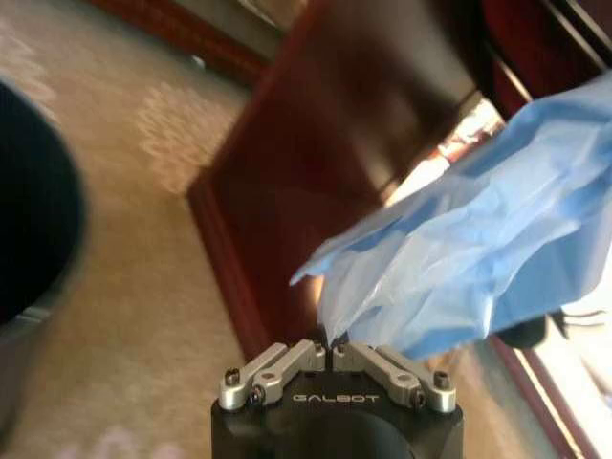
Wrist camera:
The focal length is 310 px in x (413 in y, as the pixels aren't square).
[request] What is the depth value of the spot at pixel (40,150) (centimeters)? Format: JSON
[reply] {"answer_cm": 29.7}
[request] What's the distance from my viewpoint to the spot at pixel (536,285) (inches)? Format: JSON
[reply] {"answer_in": 14.7}
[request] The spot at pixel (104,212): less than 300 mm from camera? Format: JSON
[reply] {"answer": false}
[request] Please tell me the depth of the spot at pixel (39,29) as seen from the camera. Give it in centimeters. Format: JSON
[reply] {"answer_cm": 65.4}
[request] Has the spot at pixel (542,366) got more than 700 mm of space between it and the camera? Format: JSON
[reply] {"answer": true}
